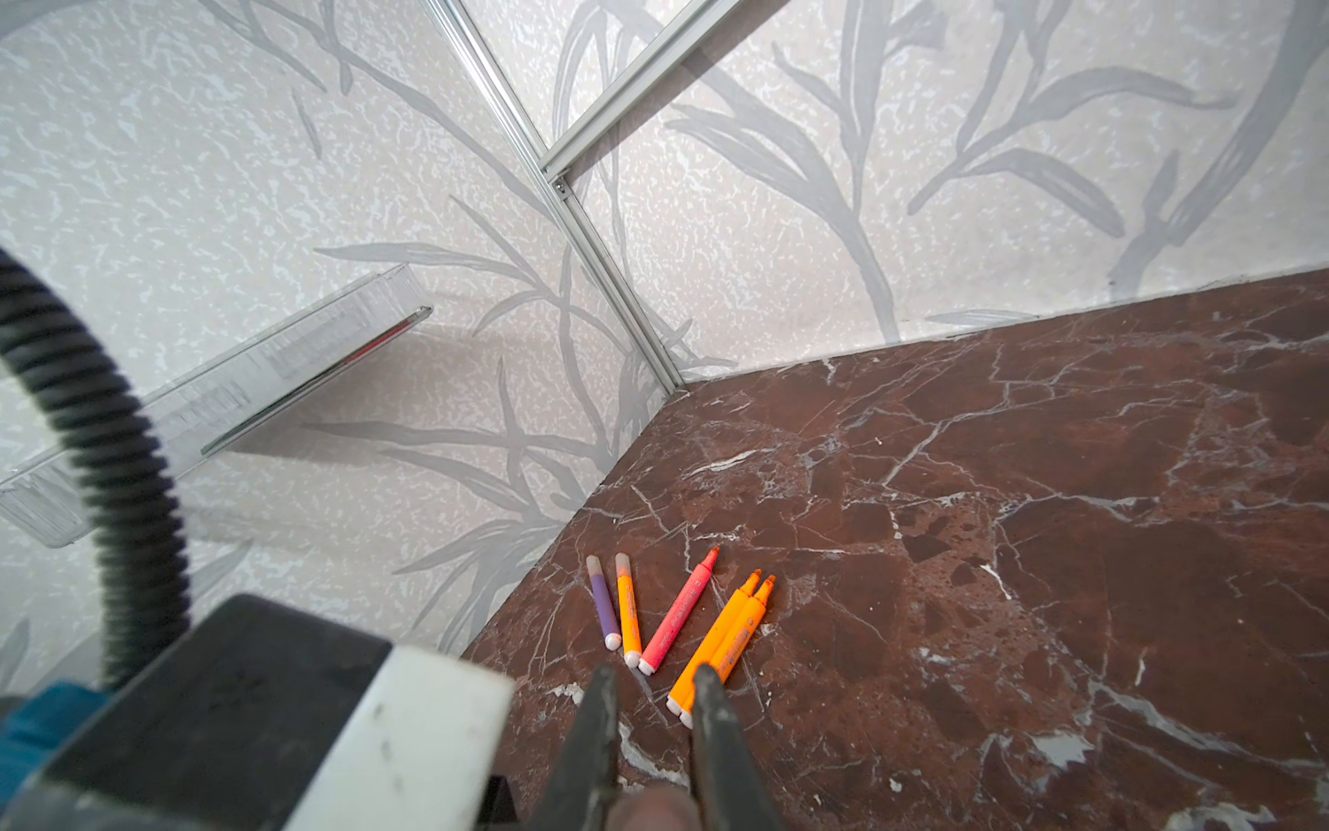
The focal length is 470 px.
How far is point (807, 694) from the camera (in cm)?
30.4
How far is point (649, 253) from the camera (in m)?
0.736
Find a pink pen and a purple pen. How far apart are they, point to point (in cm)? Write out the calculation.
Pink pen: at (685, 601), depth ≈ 41.2 cm
Purple pen: at (592, 561), depth ≈ 54.4 cm
Difference across the image ≈ 9.7 cm
Depth difference = 54.4 - 41.2 = 13.2 cm
Total distance = √(difference across the image² + depth difference²) = √(9.7² + 13.2²) = 16.4 cm
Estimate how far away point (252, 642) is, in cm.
6.4
